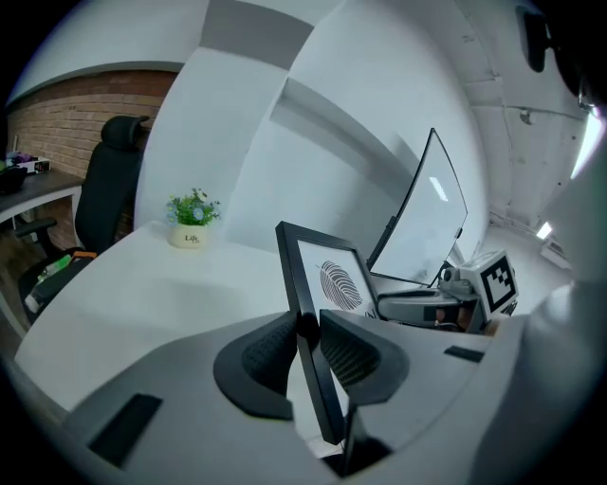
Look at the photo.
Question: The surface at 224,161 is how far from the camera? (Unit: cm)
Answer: 43.4

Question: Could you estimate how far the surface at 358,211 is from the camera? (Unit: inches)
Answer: 36.2

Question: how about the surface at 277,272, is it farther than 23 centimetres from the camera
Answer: yes

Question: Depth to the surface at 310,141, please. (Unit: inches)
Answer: 26.1

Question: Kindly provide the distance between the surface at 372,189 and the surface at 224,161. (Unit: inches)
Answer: 34.3

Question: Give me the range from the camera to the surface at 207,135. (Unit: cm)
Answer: 37.8

